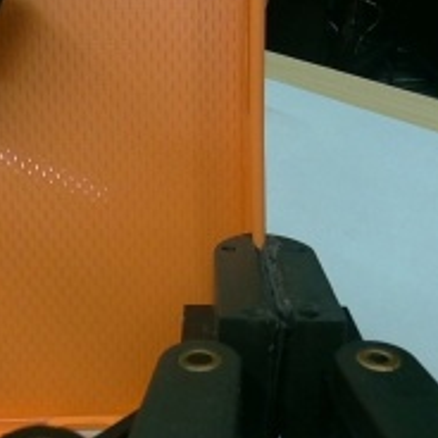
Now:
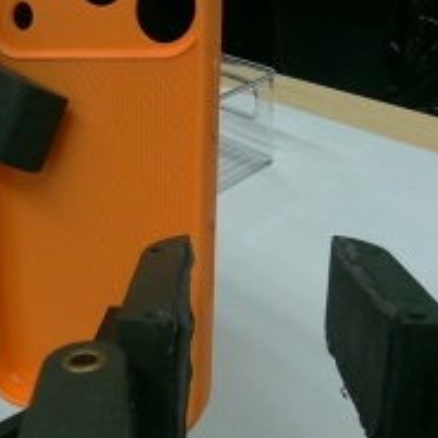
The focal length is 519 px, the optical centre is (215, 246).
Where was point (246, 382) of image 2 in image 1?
hidden
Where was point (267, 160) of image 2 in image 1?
hidden
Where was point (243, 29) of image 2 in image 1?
hidden
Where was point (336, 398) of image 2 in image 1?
hidden
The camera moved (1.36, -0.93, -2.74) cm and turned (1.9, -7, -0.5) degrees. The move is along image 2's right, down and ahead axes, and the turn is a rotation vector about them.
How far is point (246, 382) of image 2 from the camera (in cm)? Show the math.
In image 1: hidden, so can't triangulate
Estimated depth ≈ 25.3 cm
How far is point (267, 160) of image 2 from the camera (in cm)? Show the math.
In image 1: hidden, so can't triangulate
Estimated depth ≈ 41.4 cm
